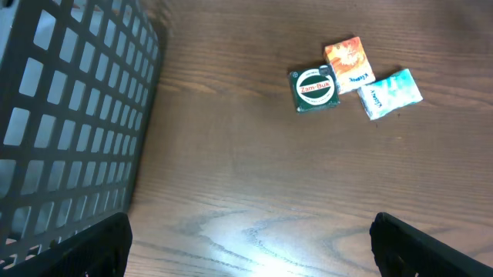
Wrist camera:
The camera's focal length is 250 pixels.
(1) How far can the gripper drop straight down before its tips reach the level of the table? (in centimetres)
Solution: ~29.2 centimetres
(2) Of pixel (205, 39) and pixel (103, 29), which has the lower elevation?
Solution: pixel (205, 39)
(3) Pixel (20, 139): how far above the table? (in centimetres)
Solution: ~23.5 centimetres
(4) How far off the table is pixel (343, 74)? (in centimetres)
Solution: ~2.6 centimetres
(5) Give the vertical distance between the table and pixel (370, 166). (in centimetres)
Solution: ~0.0 centimetres
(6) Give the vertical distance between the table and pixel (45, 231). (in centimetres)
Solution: ~18.8 centimetres
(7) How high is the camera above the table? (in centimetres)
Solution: ~39.0 centimetres
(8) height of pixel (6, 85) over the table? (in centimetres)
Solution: ~25.5 centimetres
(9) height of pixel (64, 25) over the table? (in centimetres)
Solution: ~22.3 centimetres
